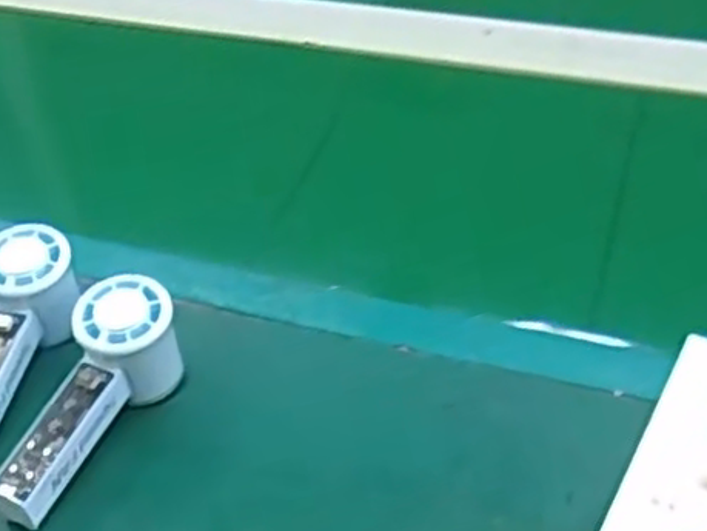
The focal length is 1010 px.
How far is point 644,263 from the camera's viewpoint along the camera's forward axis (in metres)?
0.70

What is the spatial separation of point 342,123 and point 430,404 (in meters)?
0.53

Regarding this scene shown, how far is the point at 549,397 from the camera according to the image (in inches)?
23.30

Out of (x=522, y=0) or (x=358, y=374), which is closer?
(x=358, y=374)

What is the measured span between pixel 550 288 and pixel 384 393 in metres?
0.18

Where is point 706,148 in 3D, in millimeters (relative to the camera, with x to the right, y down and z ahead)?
(246, -80, 760)

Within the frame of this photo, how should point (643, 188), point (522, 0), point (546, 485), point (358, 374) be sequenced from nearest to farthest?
point (546, 485) → point (358, 374) → point (643, 188) → point (522, 0)

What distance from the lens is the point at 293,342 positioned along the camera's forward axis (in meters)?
0.64

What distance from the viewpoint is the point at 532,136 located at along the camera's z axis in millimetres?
897

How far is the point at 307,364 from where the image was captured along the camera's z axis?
0.62 metres

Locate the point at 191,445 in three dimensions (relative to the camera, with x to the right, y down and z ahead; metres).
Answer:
(-0.095, 0.106, 0.585)

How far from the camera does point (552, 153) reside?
0.86 meters

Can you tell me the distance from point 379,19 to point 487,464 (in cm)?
53.4

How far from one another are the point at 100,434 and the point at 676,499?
30.9 centimetres

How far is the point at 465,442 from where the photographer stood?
0.58m

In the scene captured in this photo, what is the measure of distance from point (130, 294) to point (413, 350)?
177mm

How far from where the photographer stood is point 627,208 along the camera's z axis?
2.462 feet

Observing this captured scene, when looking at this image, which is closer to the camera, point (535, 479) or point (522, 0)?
point (535, 479)

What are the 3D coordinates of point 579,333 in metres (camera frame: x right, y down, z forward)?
(0.144, 0.045, 0.671)

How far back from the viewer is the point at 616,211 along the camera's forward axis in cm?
75.5

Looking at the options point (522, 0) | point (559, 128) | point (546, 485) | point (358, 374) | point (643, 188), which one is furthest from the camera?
point (522, 0)

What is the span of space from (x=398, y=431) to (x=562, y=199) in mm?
291
